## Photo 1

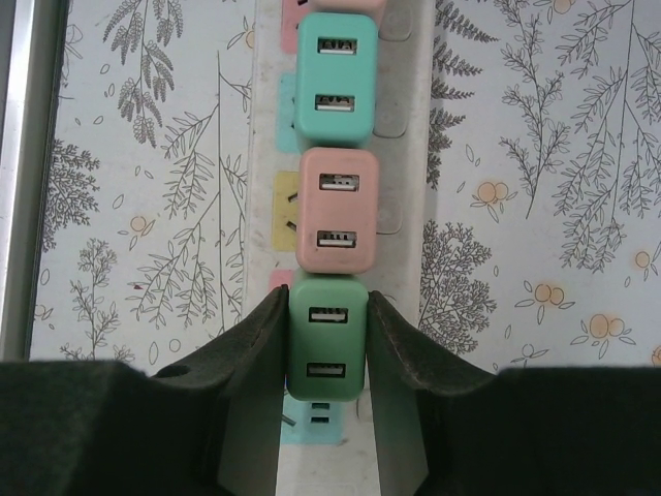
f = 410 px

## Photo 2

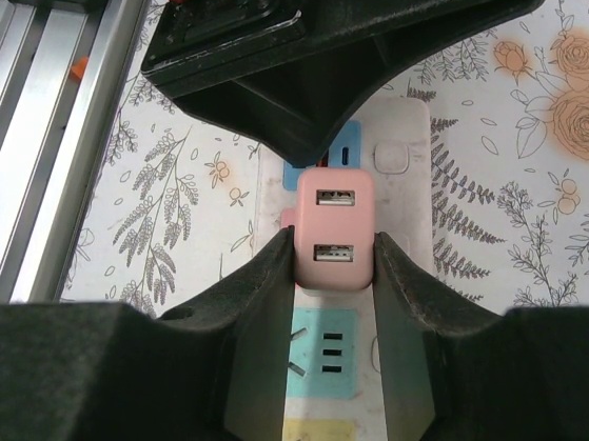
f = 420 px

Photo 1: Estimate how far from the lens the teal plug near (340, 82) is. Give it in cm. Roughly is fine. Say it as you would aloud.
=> thirteen centimetres
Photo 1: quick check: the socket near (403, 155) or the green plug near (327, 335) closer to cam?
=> the green plug
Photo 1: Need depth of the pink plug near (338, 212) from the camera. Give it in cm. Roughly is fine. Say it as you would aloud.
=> thirteen centimetres
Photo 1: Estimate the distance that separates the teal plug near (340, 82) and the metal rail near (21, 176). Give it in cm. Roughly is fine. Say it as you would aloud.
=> seventeen centimetres
